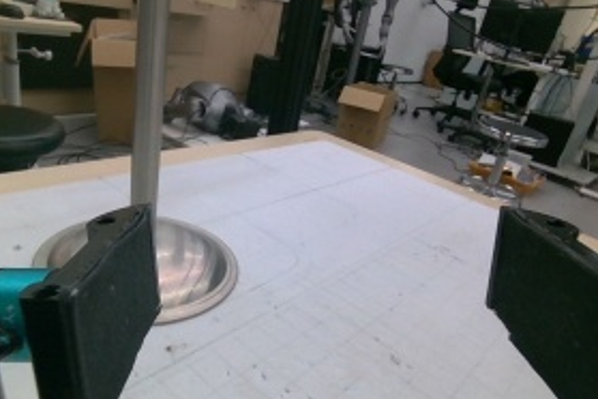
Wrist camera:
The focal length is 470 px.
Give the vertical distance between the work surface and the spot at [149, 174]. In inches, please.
3.0
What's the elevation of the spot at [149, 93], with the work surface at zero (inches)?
5.2
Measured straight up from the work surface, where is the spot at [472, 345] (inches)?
0.0
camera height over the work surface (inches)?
8.0
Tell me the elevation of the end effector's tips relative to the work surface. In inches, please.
6.0
